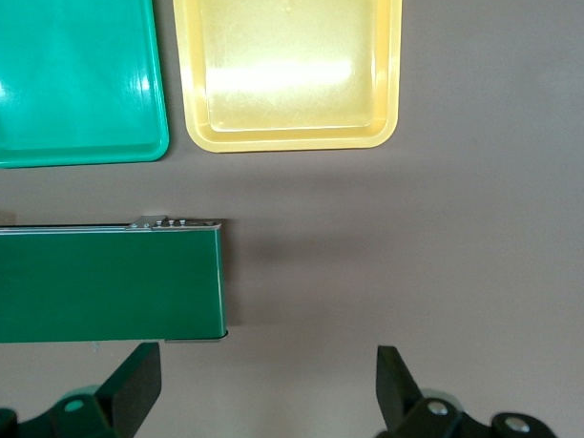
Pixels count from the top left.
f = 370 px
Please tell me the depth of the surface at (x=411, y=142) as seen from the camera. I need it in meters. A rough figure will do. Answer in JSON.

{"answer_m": 0.49}

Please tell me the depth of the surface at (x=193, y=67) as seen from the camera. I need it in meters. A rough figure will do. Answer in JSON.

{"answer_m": 0.46}

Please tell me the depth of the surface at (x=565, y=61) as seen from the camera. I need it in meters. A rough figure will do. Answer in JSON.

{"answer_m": 0.47}

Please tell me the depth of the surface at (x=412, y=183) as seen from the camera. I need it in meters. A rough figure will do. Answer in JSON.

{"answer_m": 0.51}

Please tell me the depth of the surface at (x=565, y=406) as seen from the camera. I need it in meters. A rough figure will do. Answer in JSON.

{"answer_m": 0.60}

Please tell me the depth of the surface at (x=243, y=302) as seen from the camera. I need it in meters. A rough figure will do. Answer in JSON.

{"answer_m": 0.55}

